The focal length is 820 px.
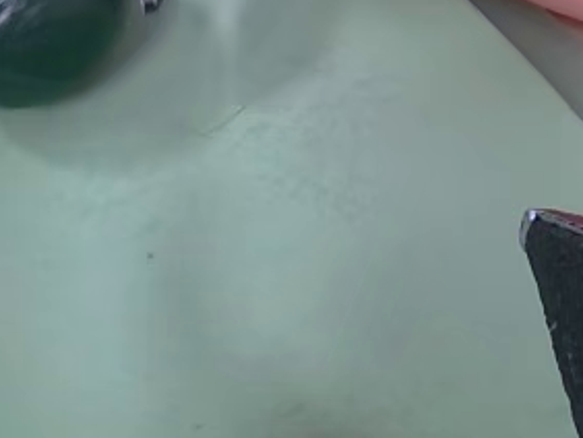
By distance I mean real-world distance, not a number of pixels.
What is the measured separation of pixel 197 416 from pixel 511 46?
127 mm

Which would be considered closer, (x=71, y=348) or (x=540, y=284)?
(x=540, y=284)

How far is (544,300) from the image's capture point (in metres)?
0.102

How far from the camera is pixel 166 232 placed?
18.9cm

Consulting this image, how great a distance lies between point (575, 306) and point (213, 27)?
15.6 cm

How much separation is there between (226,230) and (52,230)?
0.041 metres

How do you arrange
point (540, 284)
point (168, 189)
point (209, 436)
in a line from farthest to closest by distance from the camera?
point (168, 189) → point (209, 436) → point (540, 284)

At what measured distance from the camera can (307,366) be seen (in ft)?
0.557

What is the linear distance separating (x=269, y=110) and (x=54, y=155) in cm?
5.6

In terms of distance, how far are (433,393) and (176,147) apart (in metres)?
0.085

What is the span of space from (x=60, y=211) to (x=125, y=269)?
0.94 inches

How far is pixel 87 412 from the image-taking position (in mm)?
163

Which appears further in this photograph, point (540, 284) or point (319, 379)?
point (319, 379)

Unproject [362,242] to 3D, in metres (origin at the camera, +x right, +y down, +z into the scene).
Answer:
(0.015, 0.005, 0.187)

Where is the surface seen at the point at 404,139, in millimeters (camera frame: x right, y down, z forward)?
(27, -19, 204)

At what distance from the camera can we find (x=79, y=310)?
0.580 feet

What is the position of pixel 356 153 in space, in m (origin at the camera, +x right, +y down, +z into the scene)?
(0.015, -0.016, 0.202)

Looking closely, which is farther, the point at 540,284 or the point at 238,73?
the point at 238,73

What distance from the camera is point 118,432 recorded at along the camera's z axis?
161 millimetres

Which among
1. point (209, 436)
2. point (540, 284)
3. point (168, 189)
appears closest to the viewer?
point (540, 284)

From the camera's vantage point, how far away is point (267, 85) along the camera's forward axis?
0.215 metres

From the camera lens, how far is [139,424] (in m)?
0.162

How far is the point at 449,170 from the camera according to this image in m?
0.199
